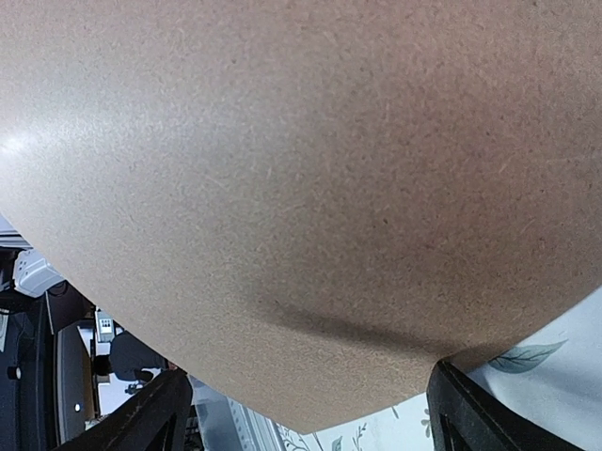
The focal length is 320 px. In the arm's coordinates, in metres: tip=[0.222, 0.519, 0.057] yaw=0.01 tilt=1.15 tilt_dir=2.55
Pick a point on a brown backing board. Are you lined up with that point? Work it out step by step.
Brown backing board: at (301, 188)
Spot straight below the gripper: (366, 372)
Gap right in the picture ≈ 0.022 m (measured in the arm's xy plane; from this camera angle, the point appears left of the landing spot)
Gap up in the picture ≈ 0.059 m
Picture right, in the arm's axes = (cos(yaw), sin(yaw)) = (cos(0.01), sin(0.01)) = (1.000, 0.010)
Picture up, in the arm's axes = (-sin(yaw), cos(yaw)) = (-0.010, 1.000)
Move = gap right · picture right + gap up · picture up = 0.022 · (1.000, 0.010) + 0.059 · (-0.010, 1.000) = (0.021, 0.059) m
New position = tip + move = (0.222, 0.519) + (0.021, 0.059) = (0.243, 0.578) m
Length of the move = √(0.021² + 0.059²) = 0.063 m
Lined up (within 0.02 m)? 0.063 ≥ 0.02, so no
